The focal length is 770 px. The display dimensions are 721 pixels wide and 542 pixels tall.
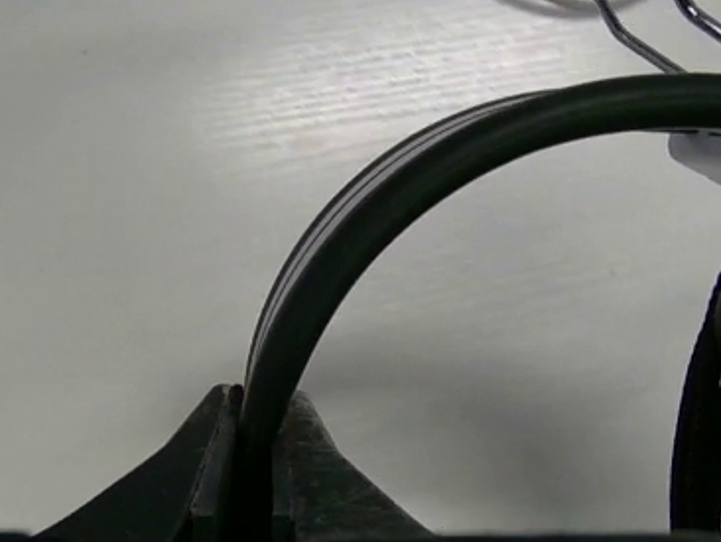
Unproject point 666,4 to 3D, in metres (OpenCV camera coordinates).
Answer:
(0.113, -0.098, 0.302)

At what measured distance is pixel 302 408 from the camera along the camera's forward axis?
4.96 inches

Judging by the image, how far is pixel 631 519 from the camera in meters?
0.286

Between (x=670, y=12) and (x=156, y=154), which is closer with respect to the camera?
(x=156, y=154)

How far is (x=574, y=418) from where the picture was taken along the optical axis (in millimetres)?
285

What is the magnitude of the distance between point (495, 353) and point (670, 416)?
0.232 ft

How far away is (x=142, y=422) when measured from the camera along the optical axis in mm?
259

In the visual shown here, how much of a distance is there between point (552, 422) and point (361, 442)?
2.77 inches

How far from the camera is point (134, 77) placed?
26.7 cm

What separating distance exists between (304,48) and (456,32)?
0.182 feet

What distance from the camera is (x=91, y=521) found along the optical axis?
0.079 metres

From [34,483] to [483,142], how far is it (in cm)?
21.0

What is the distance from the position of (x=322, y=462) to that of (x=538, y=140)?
0.180 feet

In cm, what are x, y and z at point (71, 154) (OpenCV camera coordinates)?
(-10.0, -4.0, 26.1)

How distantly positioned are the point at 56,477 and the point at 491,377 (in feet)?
0.516

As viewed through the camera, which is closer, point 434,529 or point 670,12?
point 434,529

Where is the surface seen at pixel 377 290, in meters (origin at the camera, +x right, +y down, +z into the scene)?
(0.006, 0.007, 0.276)

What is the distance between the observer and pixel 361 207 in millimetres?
113

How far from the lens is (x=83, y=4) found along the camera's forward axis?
0.265 metres

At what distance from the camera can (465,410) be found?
279mm
